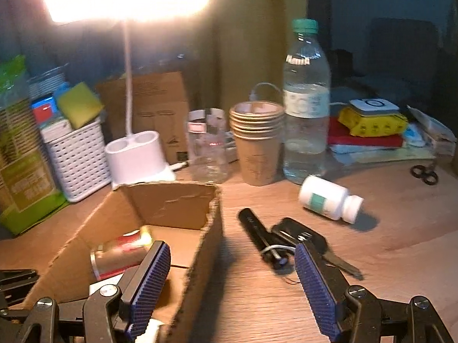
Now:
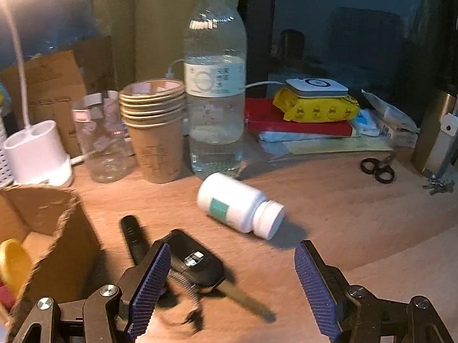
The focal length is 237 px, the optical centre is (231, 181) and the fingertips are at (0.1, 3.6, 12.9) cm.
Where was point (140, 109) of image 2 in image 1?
[250, 125]
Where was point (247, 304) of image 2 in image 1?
[344, 267]
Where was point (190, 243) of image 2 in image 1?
[298, 227]
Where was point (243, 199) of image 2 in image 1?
[336, 193]
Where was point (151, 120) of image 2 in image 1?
[259, 134]
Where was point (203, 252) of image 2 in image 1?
[309, 232]
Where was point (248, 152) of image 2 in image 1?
[324, 161]
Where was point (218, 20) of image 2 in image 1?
[310, 58]
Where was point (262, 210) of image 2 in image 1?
[349, 201]
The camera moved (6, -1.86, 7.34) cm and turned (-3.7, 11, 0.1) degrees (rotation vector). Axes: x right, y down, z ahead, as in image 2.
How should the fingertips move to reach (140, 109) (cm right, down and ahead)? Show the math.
In image 1: (250, 125)
Lens distortion: too large to triangulate
Estimated depth ≈ 21.2 cm
Right of the camera ≈ -8.9 cm
Down from the camera ≈ -7.0 cm
Offset = (right, down, depth) - fingertips = (-8.9, -7.0, 21.2) - (0.1, 3.6, 12.9) = (-9.0, -10.6, 8.3) cm
If I closed now, would that point be between the fingertips? no
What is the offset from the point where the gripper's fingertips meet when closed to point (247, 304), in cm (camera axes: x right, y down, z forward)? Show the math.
In image 1: (344, 267)
Lens distortion: significant, but it mostly cancels in the depth
Corrected for the turn = (344, 267) rotated by (3.7, -11, -0.1) degrees = (291, 245)
Shift in y = 245 - 304 = -59 px
Pixels from centre = 245 - 181 = 64 px
Depth = (focal length × move down - pixels from centre × move ahead) / shift = (237 × (-1.86) - 64 × 7.34) / (-59) = (-440.82 - 469.76) / (-59) = -910.58 / (-59) = 15.4 cm
Right of the camera ≈ 1.1 cm
Down from the camera ≈ 8.9 cm
Offset = (right, down, depth) - fingertips = (1.1, 8.9, 15.4) - (0.1, 3.6, 12.9) = (1.0, 5.3, 2.5) cm
If I closed now, would that point be between the fingertips? no
